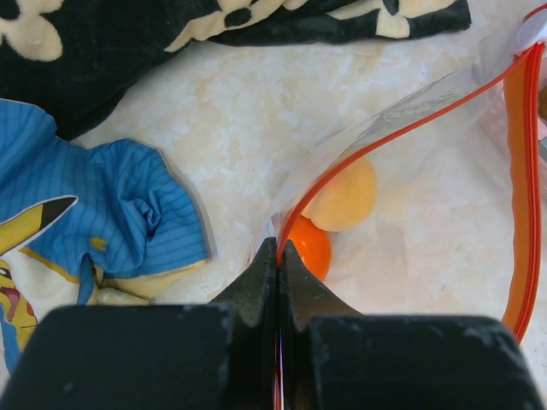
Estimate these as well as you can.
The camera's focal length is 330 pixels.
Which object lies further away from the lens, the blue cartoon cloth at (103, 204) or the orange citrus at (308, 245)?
The blue cartoon cloth
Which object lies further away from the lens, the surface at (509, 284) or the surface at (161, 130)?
The surface at (161, 130)
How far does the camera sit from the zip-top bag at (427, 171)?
13.8 inches
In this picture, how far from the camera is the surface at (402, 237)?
13.7 inches
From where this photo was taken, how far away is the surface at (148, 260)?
14.3 inches
